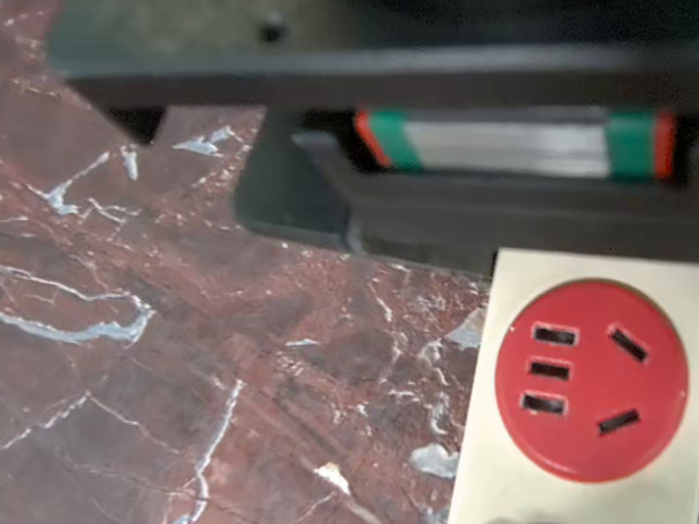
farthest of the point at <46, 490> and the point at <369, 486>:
the point at <46, 490>
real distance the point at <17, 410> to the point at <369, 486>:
9.6 centimetres
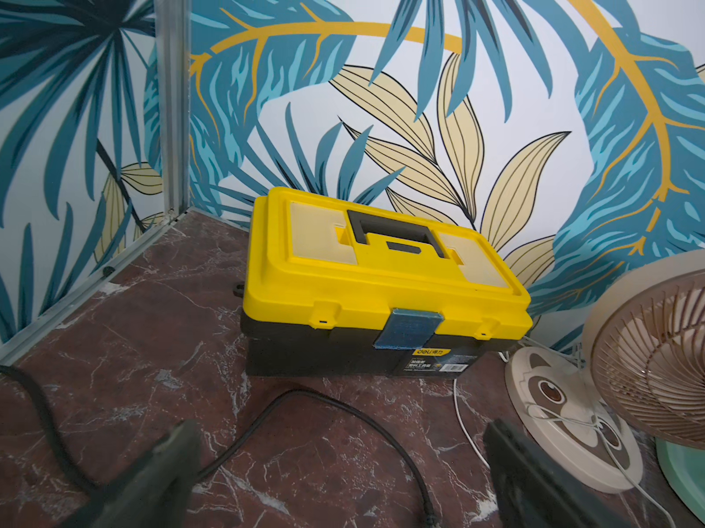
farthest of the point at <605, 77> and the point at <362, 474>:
the point at <605, 77>
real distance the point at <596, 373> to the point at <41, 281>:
69.2 centimetres
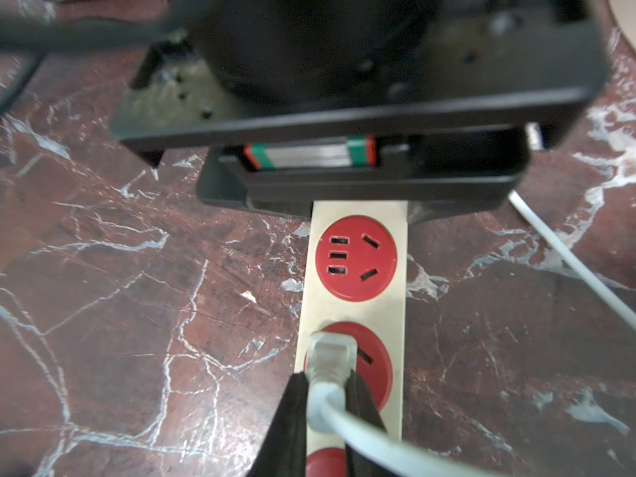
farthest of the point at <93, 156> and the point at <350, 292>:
the point at <93, 156>
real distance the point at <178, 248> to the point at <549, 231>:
21.6 centimetres
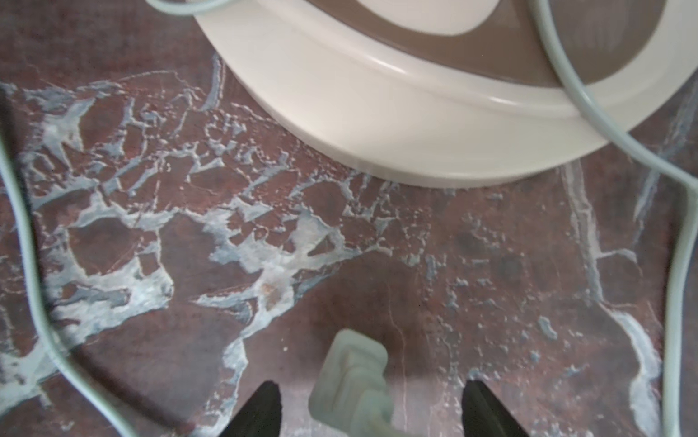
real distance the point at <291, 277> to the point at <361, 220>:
3.5 centimetres
